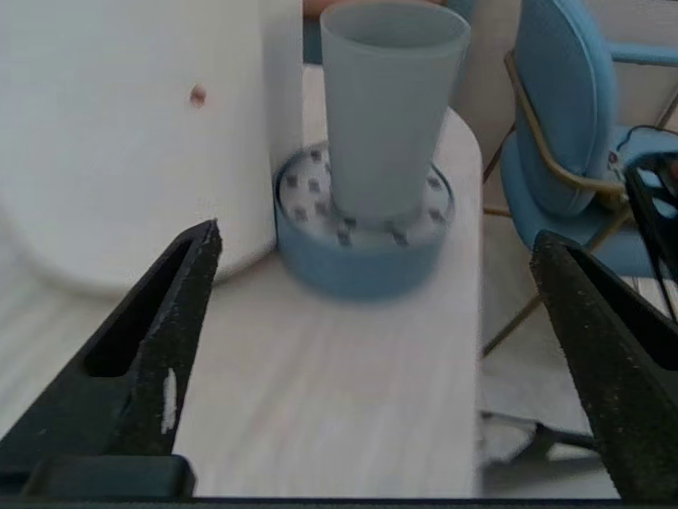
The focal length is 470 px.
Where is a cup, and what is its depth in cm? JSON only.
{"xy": [376, 139], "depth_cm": 25.8}
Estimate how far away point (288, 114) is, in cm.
30.6
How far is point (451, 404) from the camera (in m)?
0.273
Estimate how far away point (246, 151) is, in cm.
27.0
